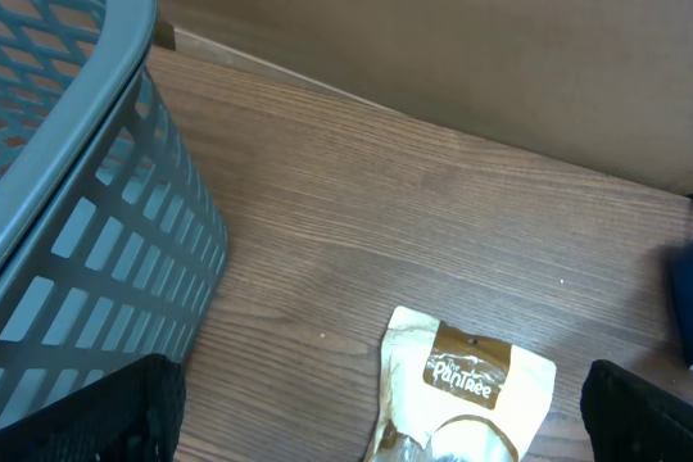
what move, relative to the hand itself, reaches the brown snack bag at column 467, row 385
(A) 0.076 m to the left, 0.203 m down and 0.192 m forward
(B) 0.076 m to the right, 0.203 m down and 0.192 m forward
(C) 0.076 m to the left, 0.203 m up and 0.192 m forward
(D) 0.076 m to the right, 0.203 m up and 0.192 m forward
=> (B)
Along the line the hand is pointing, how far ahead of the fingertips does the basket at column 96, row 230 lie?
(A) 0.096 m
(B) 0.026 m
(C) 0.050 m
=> (A)
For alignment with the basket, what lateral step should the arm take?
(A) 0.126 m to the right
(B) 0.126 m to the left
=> (B)
